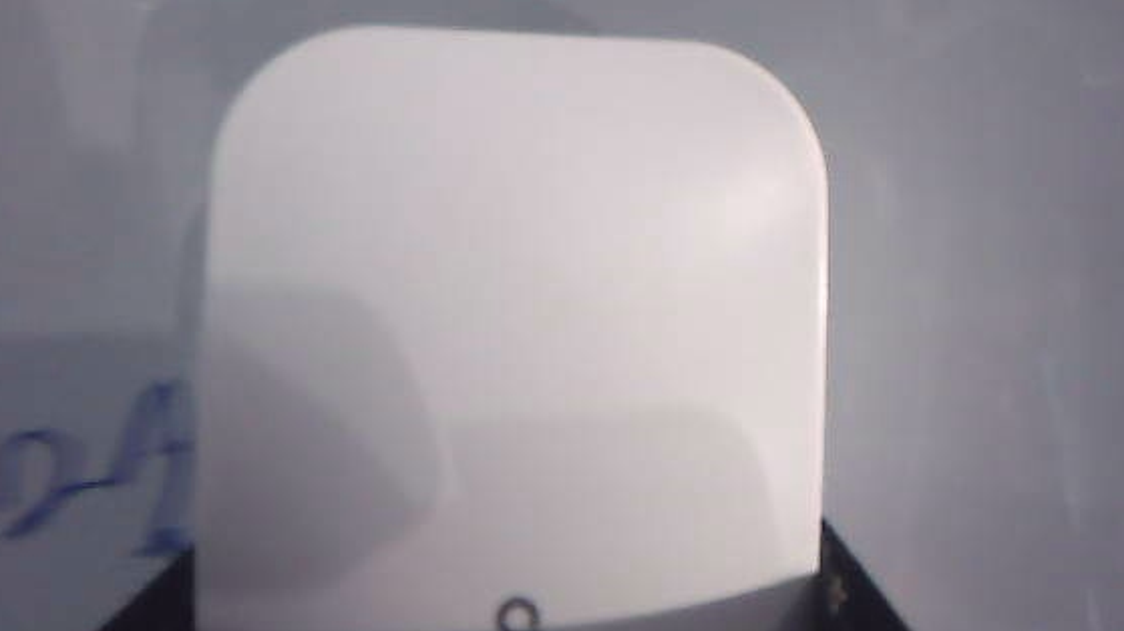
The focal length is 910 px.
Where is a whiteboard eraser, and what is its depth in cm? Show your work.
Pixel: (513, 344)
Opposite edges: (202, 354), (823, 362)
Span in the image = √((823 - 202)² + (362 - 354)²) = 621 px
True span ≈ 6.4 cm
Distance from the camera = focal length × true span / span in the image = 910 × 6.4 / 621 = 9.4 cm
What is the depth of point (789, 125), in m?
0.102
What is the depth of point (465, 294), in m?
0.094
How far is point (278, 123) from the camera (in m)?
0.092
